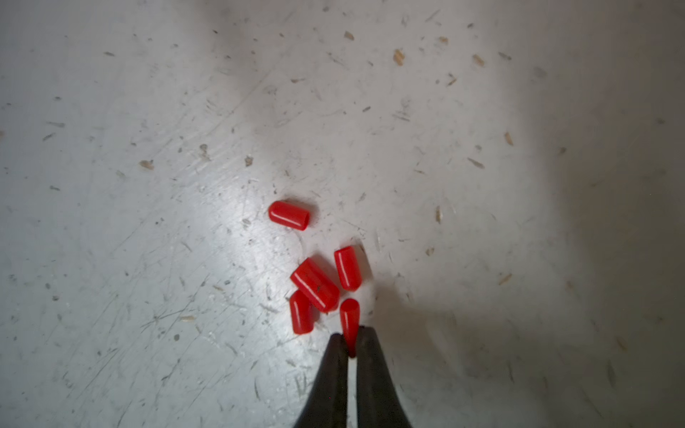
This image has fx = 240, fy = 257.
Q: Tell me if point (188, 15) is beyond 4.9 cm from the camera.
A: yes
Q: I want to know how far point (582, 32) is from the camera. Answer in centimeters.
A: 9.5 cm
Q: Estimate the real-world distance between point (188, 15) and point (223, 126). Answer in centimeters.
A: 5.0 cm
Q: Estimate the camera's range to point (476, 189). Answer in centimeters.
A: 10.3 cm
Q: Camera distance of point (331, 239) (centimeters)?
A: 11.1 cm
Q: Give the depth of point (98, 73) relative to the camera. Answer in centimeters.
A: 11.8 cm
